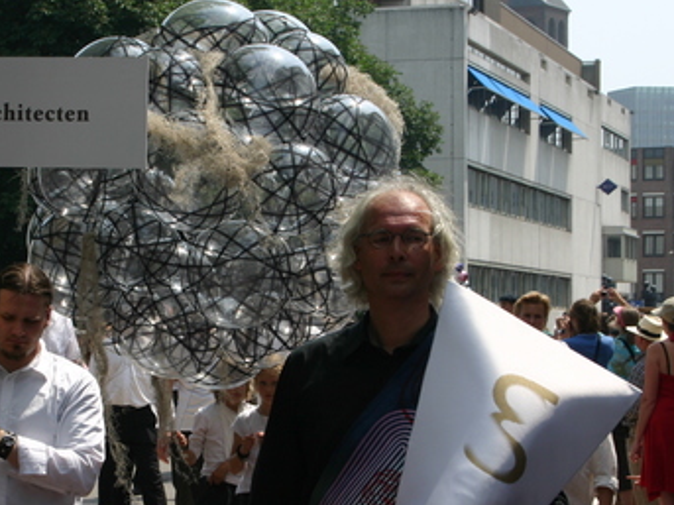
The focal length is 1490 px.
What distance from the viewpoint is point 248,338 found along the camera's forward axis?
655 cm

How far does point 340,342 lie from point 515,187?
201 feet

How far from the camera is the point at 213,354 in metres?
6.59

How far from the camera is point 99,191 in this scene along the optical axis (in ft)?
21.0

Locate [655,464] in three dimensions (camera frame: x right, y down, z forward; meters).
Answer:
(2.18, 1.46, 10.30)

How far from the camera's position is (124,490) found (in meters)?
11.9

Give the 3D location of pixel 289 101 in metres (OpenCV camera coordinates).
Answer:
(-0.21, -0.67, 6.62)

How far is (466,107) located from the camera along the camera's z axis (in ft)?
184

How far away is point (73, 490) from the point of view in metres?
4.69

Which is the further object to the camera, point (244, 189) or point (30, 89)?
point (244, 189)

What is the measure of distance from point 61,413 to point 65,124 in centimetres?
96

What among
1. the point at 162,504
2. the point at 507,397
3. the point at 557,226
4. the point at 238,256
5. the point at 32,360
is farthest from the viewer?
the point at 557,226

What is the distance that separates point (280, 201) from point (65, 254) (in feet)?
3.22

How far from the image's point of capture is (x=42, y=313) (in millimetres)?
4816

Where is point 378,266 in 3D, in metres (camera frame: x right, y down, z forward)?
(0.10, 0.03, 3.67)

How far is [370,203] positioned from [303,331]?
2.91 metres

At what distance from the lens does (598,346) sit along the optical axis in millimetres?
12039

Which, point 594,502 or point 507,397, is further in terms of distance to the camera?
point 594,502

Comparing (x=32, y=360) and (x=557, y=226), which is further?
(x=557, y=226)

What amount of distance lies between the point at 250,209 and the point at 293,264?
0.31 m

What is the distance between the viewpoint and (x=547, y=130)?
69.1 metres

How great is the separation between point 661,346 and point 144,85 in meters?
6.27

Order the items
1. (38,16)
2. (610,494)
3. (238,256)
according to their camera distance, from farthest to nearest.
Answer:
(38,16), (610,494), (238,256)
